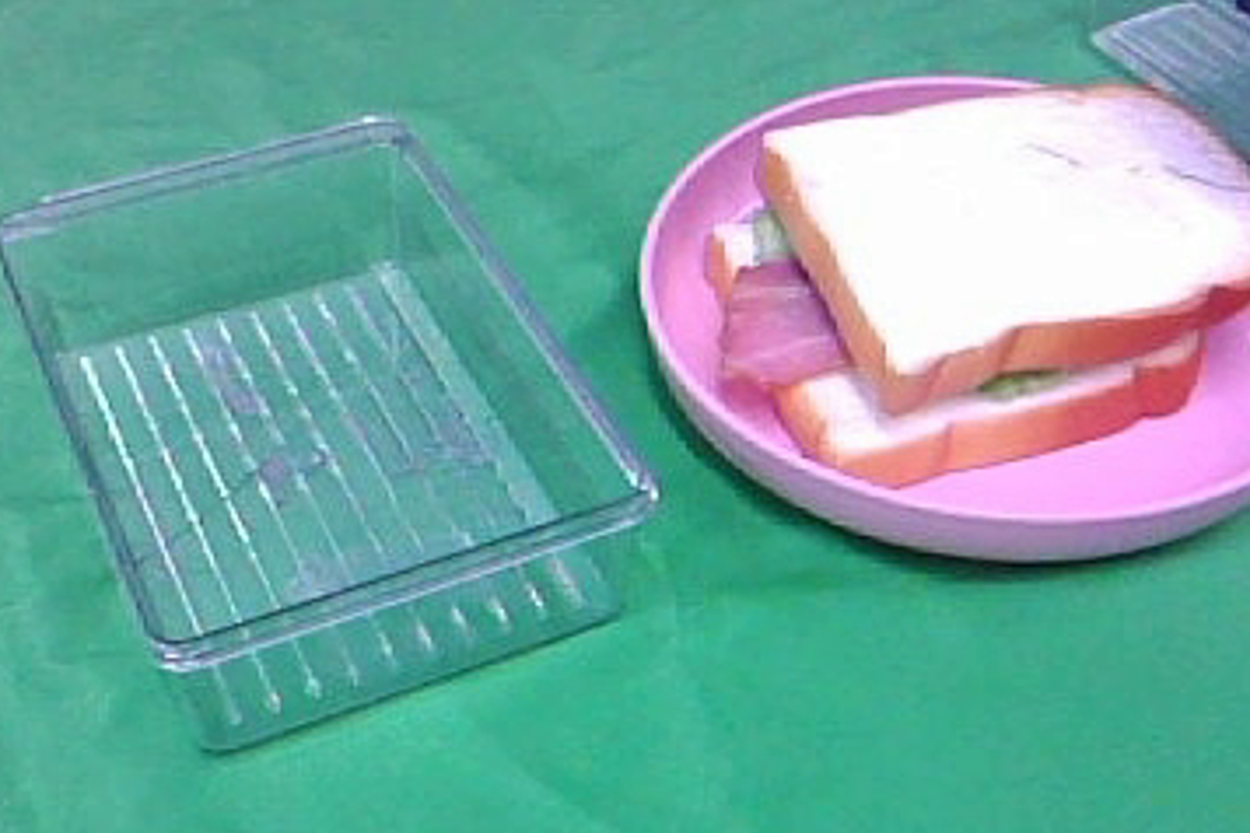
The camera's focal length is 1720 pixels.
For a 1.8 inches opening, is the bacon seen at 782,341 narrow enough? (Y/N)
Y.
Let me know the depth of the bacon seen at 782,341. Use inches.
20.1
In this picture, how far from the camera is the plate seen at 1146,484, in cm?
50.0
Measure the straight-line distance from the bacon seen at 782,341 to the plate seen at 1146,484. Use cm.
11.2
